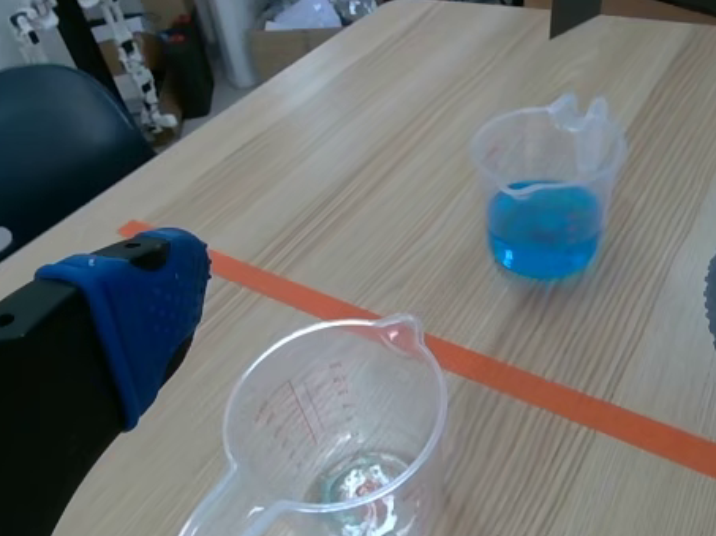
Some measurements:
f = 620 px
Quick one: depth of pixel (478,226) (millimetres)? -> 464
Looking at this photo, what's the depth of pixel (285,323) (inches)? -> 16.6
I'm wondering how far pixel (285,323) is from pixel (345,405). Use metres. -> 0.119
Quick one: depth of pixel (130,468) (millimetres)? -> 355
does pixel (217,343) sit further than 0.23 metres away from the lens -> Yep.
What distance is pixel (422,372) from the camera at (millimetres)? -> 273
